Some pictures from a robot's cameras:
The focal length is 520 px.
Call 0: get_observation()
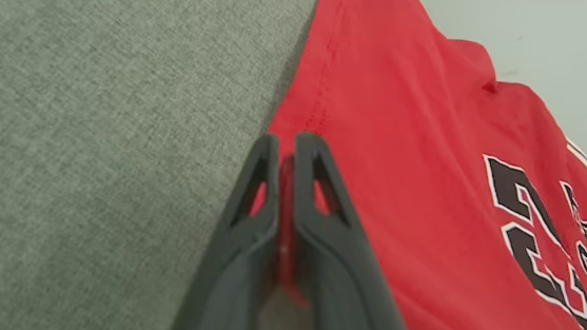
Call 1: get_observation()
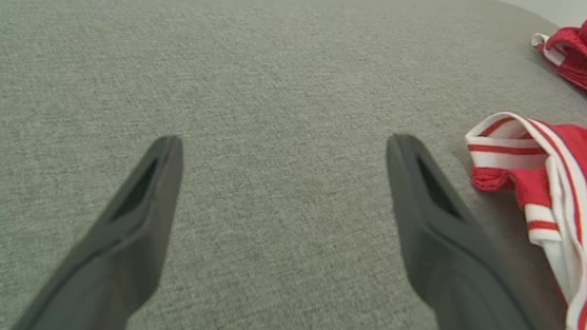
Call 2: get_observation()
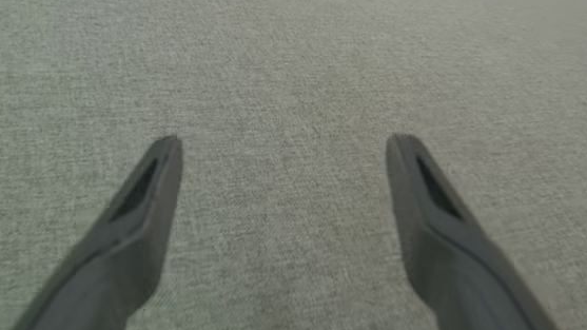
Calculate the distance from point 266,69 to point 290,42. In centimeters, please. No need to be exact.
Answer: around 3 cm
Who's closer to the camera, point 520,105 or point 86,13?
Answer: point 86,13
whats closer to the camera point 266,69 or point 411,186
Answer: point 411,186
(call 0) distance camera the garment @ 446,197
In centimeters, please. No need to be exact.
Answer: around 22 cm
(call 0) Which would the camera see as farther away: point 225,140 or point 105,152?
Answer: point 225,140
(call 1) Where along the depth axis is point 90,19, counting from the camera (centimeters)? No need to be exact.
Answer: around 27 cm
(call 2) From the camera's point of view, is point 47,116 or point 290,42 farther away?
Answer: point 290,42
